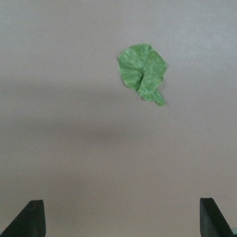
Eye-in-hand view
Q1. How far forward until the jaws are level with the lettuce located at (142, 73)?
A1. 43.5 cm

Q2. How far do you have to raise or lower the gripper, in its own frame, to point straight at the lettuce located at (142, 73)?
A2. 8.4 cm up

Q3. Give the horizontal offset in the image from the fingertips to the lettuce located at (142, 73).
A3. 1.9 cm to the right

